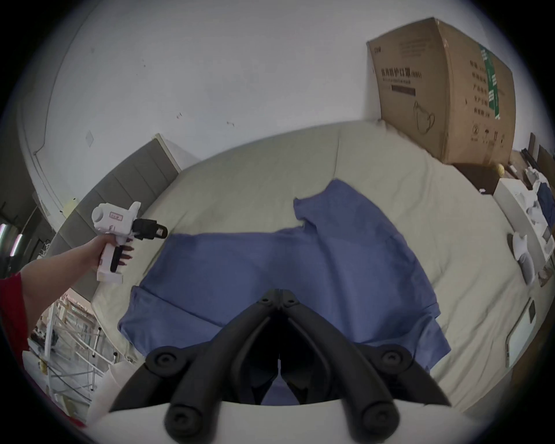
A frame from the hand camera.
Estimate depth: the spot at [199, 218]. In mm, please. About 487 mm.
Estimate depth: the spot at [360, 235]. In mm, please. About 264 mm.
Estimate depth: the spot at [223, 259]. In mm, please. About 326 mm.
